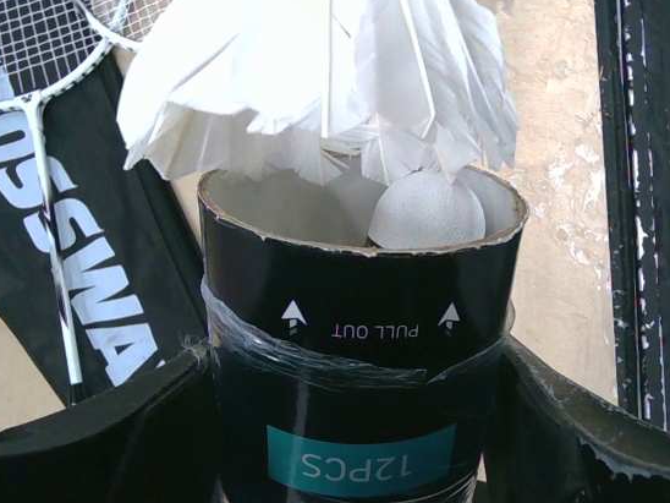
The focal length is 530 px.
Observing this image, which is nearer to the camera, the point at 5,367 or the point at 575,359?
the point at 575,359

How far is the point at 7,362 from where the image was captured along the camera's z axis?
1.359ft

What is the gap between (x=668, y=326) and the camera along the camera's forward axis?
0.274 meters

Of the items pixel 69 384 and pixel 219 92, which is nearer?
pixel 219 92

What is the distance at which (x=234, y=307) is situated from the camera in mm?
92

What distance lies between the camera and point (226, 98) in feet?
0.291

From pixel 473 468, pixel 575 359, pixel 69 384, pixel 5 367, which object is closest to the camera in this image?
pixel 473 468

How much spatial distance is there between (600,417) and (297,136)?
0.070m

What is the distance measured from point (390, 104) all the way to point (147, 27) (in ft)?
1.287

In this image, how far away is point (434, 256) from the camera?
80mm

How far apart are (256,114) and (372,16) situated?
2.6 centimetres

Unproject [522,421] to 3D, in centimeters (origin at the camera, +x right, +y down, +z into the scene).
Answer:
(3.1, 2.8, 8.3)

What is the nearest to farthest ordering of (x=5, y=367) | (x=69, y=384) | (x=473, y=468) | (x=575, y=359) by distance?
(x=473, y=468) → (x=575, y=359) → (x=69, y=384) → (x=5, y=367)

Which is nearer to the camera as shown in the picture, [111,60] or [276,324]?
[276,324]

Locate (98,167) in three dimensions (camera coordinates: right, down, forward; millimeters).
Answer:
(-173, -63, 410)

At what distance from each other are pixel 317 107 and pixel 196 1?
2.7 cm

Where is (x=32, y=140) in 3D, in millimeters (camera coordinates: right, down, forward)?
(-228, -85, 426)

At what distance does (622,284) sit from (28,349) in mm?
404

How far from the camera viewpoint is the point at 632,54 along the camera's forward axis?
0.993 ft

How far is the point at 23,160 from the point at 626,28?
436 millimetres

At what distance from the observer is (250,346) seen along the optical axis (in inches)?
3.64

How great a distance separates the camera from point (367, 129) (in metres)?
0.089

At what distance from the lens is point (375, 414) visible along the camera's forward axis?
0.090 meters
